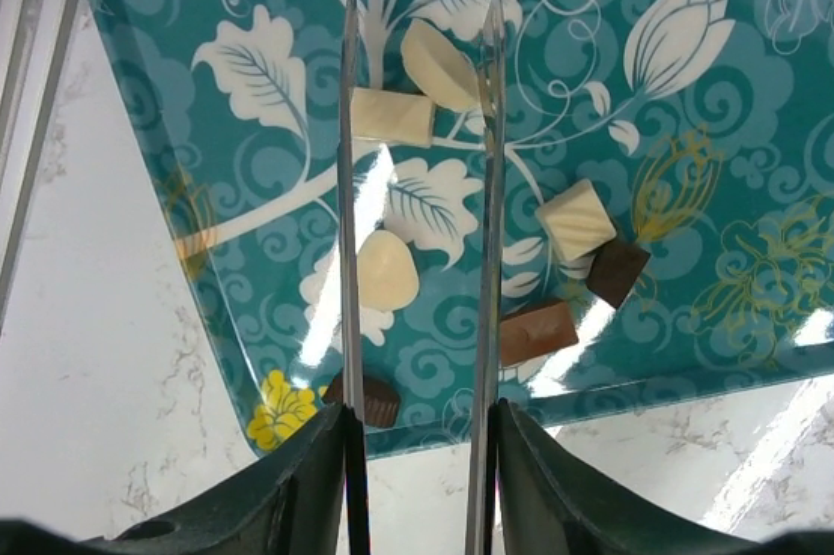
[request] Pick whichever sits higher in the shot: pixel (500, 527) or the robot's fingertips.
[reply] The robot's fingertips
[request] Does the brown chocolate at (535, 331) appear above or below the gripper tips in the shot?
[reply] Above
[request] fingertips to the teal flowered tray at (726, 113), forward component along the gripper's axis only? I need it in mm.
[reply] Approx. 148 millimeters
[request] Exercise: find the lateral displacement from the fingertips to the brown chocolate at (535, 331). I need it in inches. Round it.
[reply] 2 inches right
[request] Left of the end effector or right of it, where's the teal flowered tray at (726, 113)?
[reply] Right
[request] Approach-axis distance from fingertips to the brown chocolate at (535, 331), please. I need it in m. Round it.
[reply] Approx. 0.09 meters
